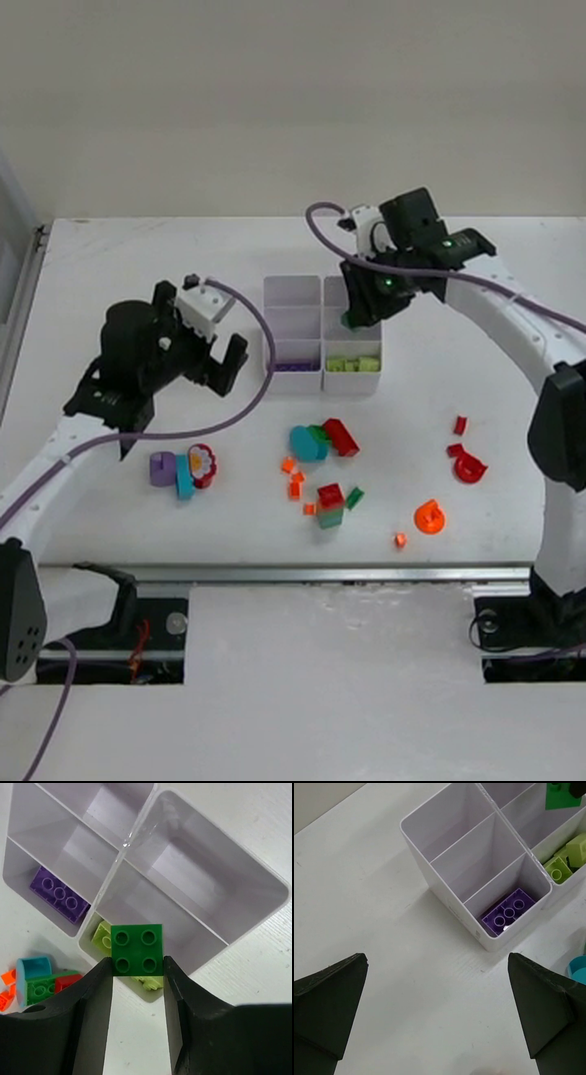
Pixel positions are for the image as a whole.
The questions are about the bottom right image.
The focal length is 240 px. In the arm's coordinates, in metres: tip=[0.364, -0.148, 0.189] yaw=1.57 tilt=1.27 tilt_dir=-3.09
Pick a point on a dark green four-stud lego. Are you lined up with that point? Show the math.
Dark green four-stud lego: pixel (561, 795)
Where the gripper would land if lowered straight down: (462, 993)
Offset right in the picture ≈ 0.110 m
Offset up in the picture ≈ 0.154 m
Picture right, in the arm's axes = (cos(yaw), sin(yaw)) = (cos(1.57), sin(1.57)) = (0.001, 1.000)
Picture up, in the arm's axes = (-sin(yaw), cos(yaw)) = (-1.000, 0.001)
Move = offset right · picture right + offset up · picture up = 0.110 · (0.001, 1.000) + 0.154 · (-1.000, 0.001) = (-0.154, 0.110) m
New position = tip + move = (0.364, -0.148) + (-0.154, 0.110) = (0.210, -0.038) m
Distance to move = √((-0.154)² + 0.110²) = 0.189 m
Lined up (within 0.02 m)? 0.189 ≥ 0.02, so no
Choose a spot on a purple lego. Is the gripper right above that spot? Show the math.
Purple lego: pixel (509, 911)
Where the gripper would land if lowered straight down: (462, 993)
Offset right in the picture ≈ 0.065 m
Offset up in the picture ≈ 0.091 m
Picture right, in the arm's axes = (cos(yaw), sin(yaw)) = (cos(1.57), sin(1.57)) = (0.001, 1.000)
Picture up, in the arm's axes = (-sin(yaw), cos(yaw)) = (-1.000, 0.001)
Move = offset right · picture right + offset up · picture up = 0.065 · (0.001, 1.000) + 0.091 · (-1.000, 0.001) = (-0.091, 0.065) m
New position = tip + move = (0.364, -0.148) + (-0.091, 0.065) = (0.273, -0.083) m
Distance to move = √((-0.091)² + 0.065²) = 0.112 m
Lined up (within 0.02 m)? 0.112 ≥ 0.02, so no
